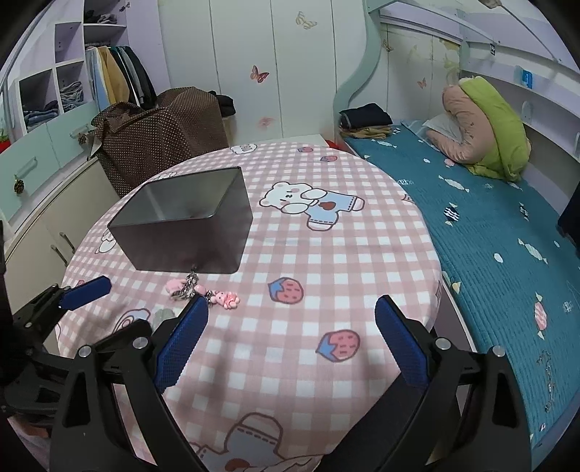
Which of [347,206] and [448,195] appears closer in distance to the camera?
[347,206]

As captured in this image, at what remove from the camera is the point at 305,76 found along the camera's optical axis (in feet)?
4.00

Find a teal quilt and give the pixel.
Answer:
(508, 254)

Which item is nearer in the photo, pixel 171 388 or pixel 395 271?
pixel 171 388

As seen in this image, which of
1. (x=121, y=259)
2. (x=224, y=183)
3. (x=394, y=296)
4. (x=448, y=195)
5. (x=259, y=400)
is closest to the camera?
(x=259, y=400)

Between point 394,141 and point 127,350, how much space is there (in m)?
1.48

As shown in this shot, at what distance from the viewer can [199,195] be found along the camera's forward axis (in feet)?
0.65

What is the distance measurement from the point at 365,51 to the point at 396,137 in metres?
0.67

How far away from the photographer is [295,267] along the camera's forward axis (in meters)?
0.21

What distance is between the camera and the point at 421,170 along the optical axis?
91.0cm

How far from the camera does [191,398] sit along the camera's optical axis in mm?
120

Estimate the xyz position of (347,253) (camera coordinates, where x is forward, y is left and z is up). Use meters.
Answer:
(0.214, -0.056, -0.016)

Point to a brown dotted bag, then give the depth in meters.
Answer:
(159,137), 0.712 meters

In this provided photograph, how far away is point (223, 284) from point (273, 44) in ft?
5.05

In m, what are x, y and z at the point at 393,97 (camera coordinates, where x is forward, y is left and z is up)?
(1.291, -0.761, 1.025)

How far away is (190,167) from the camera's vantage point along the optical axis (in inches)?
17.47

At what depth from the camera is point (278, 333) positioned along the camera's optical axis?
0.16 meters

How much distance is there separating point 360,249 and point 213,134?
1.05m

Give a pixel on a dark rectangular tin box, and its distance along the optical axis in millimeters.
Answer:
(184, 226), 175 millimeters

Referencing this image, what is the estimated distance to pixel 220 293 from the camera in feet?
0.61
